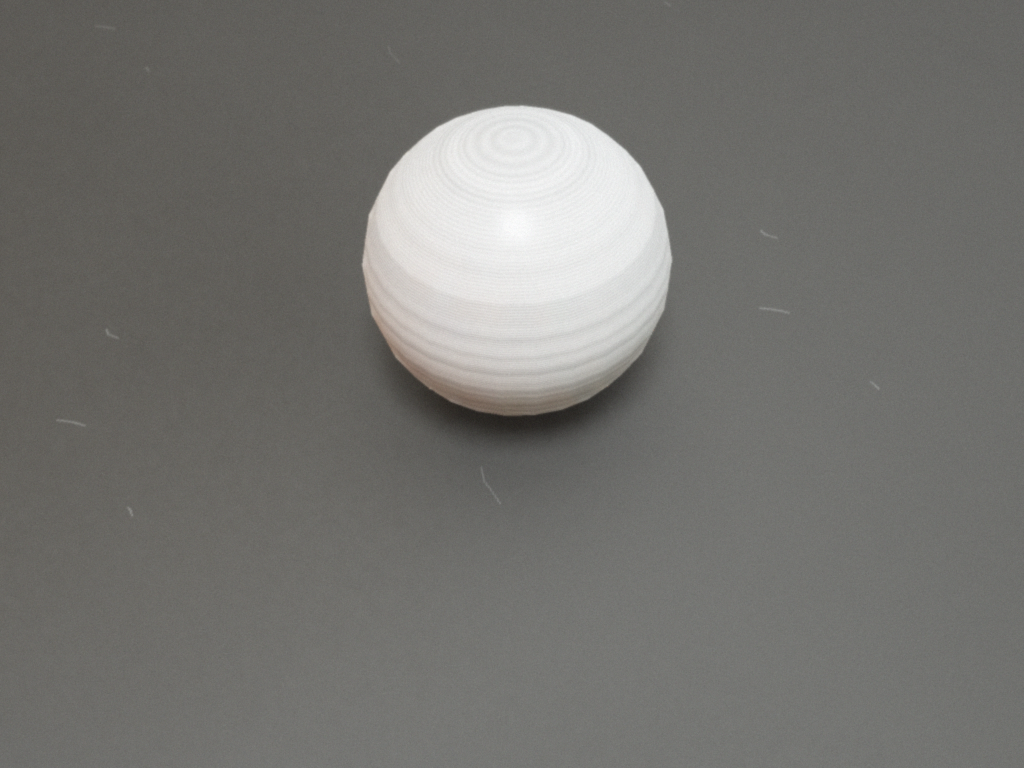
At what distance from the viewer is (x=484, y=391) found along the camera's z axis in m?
0.221

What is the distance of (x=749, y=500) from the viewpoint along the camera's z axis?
0.236 meters

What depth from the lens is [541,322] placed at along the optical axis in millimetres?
208

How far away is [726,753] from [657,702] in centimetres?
1.5

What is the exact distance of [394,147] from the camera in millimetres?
319

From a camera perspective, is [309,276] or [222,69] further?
[222,69]

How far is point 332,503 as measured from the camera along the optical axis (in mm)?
238

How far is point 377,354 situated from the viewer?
0.872 feet

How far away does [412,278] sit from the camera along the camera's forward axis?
21.2cm

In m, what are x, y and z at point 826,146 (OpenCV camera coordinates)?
(0.091, -0.069, 0.315)

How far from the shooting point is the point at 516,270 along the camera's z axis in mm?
205

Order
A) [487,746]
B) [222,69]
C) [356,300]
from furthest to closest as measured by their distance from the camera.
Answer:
[222,69], [356,300], [487,746]

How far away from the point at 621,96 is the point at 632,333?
0.451ft

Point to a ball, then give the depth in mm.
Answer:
[517, 260], 204 mm

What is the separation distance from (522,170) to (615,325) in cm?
3.5

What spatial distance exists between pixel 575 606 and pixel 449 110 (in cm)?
17.2

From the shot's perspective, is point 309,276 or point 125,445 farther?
point 309,276

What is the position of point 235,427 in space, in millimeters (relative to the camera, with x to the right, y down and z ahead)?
(-64, 10, 252)
